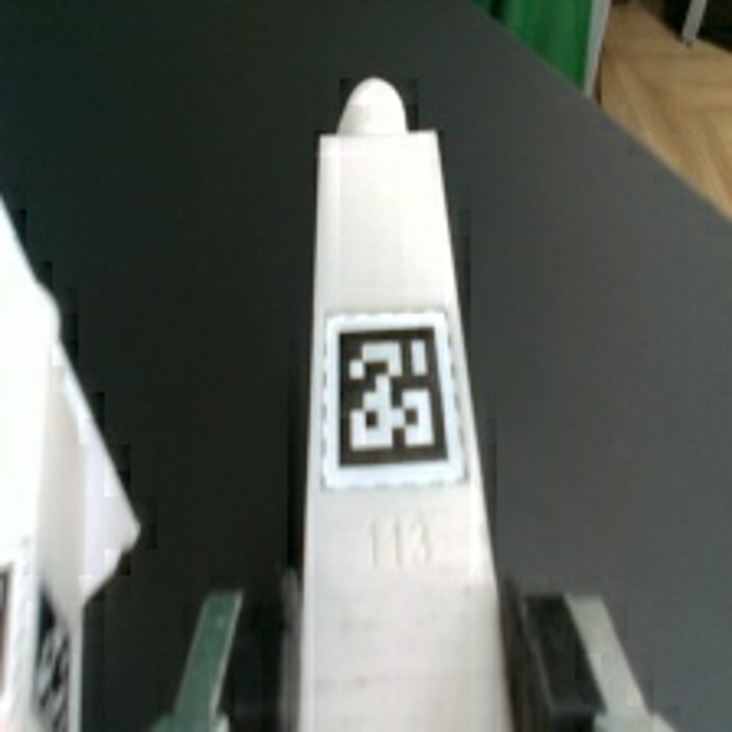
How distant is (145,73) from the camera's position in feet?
0.87

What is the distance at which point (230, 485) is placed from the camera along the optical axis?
0.17m

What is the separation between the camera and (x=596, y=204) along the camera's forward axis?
0.23 meters

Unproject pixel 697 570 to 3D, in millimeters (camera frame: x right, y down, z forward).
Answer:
(104, 38, 165)

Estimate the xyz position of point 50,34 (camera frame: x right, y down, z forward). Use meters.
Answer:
(-0.173, -0.099, 0.278)

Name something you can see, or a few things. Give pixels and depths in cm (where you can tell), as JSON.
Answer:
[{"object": "white desk leg", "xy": [393, 295]}, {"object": "black table", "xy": [606, 361], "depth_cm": 19.8}]

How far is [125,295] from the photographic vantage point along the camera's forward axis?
20.2 cm

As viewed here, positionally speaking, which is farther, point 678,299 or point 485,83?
point 485,83

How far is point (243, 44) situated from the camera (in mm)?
281

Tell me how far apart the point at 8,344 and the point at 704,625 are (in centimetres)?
21.2

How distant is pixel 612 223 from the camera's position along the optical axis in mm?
230

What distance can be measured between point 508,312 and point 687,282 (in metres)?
0.08

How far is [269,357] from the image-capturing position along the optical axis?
192 millimetres

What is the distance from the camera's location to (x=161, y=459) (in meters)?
0.17

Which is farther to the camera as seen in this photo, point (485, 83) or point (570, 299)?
point (485, 83)

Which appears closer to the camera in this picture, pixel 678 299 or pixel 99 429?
pixel 99 429

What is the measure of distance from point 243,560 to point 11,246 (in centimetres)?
12.8

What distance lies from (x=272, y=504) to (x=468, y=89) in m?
0.17
